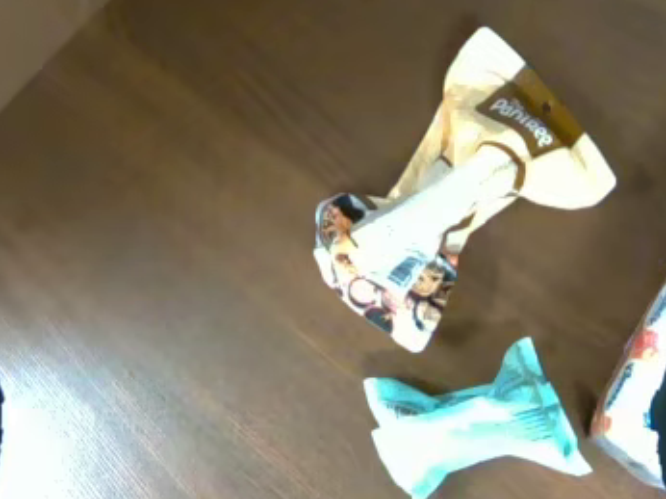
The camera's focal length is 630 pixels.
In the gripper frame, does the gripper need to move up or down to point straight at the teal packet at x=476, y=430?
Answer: down
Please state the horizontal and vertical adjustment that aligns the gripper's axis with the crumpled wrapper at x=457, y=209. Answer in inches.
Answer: right by 2.9 in and down by 5.6 in
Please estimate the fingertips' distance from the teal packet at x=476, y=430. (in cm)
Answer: 30.4 cm
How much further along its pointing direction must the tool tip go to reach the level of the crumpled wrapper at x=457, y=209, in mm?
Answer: 307 mm
